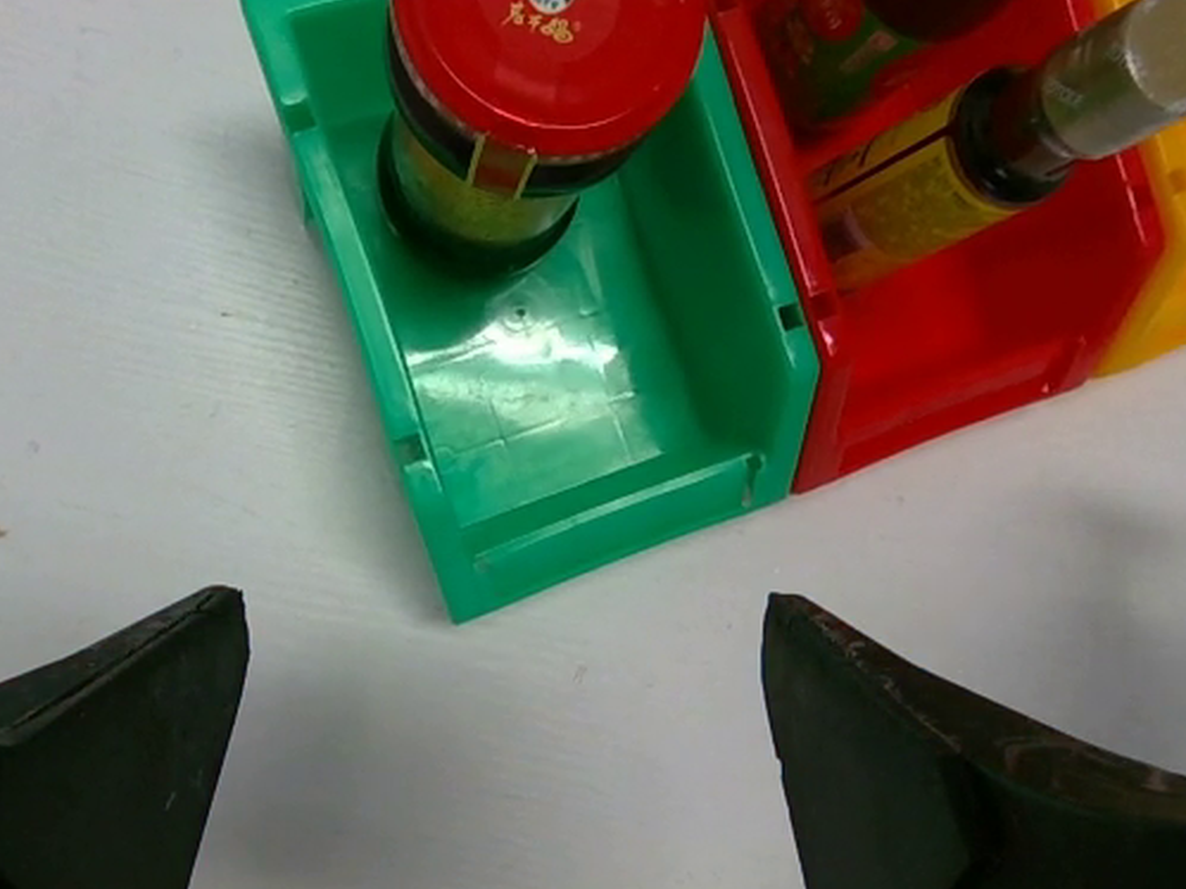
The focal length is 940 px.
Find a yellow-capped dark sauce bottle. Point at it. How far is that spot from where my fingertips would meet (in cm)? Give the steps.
Where the fingertips would meet: pixel (499, 611), depth: about 14.9 cm
Yellow-capped dark sauce bottle: pixel (987, 153), depth: about 23.6 cm
Ahead = object depth - fingertip depth = 23.6 - 14.9 = 8.7 cm
Right of the fingertips: about 12.1 cm
Down from the fingertips: about -10.7 cm
Distance = sqrt(ahead^2 + right^2 + down^2) = sqrt(8.7^2 + 12.1^2 + (-10.7)^2) = 18.3 cm
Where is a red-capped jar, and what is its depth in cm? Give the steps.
Location: (543, 46)
Edges: (395, 98), (678, 98)
Apparent size = 678 - 395 = 283 px
True size: about 6.1 cm
Distance = focal length * true size / apparent size = 940 * 6.1 / 283 = 20.3 cm
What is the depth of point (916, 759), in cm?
8.7
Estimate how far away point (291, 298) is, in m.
0.31
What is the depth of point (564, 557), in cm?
29.1
